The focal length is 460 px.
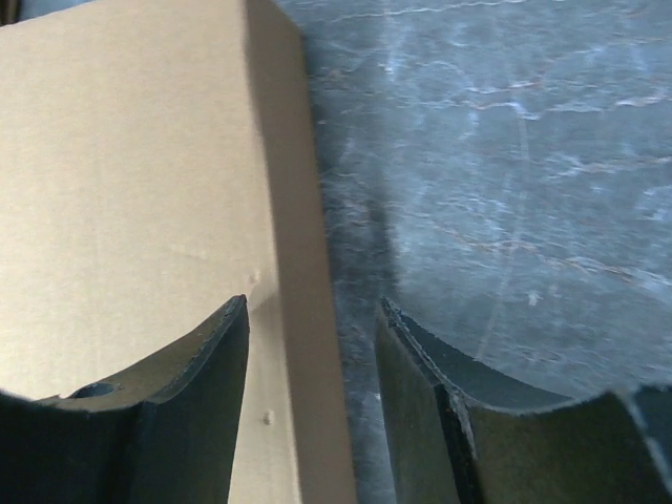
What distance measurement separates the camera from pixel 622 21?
0.533ft

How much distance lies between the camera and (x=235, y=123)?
0.526 ft

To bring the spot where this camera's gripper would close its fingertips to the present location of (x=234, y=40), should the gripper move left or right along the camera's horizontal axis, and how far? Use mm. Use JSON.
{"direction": "left", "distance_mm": 28}

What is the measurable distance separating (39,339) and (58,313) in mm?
14

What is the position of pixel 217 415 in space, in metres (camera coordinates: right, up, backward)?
(-0.025, -0.035, -0.096)

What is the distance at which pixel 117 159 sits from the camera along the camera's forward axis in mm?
167

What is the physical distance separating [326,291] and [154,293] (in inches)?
2.87

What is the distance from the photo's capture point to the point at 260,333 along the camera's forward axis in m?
0.153

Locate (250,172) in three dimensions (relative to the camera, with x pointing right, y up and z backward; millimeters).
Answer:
(-30, 28, -158)

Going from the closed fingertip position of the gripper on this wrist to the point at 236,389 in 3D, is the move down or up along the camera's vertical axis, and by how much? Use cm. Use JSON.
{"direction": "down", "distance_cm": 1.9}

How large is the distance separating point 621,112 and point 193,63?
153 millimetres

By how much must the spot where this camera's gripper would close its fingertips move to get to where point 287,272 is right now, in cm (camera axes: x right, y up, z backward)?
(-0.9, 1.0, -1.3)

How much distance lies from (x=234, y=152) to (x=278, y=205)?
2.4 cm

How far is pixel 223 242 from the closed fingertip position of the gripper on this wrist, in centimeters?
3.8

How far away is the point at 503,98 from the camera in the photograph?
0.180m

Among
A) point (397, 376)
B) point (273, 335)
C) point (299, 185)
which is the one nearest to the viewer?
point (397, 376)

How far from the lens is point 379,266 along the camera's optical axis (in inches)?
7.88

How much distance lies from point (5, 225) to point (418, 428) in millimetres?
181

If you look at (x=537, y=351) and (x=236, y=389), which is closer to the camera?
(x=236, y=389)

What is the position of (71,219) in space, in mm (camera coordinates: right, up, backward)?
(-102, 12, -169)

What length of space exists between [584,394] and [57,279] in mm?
199

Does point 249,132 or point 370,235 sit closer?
point 249,132

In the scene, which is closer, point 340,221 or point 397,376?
point 397,376

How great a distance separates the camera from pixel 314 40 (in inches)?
8.71

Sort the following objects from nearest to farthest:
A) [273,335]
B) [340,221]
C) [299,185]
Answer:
[273,335] < [299,185] < [340,221]

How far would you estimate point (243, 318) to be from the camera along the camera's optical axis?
12.6cm

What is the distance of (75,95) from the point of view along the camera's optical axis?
0.569 feet
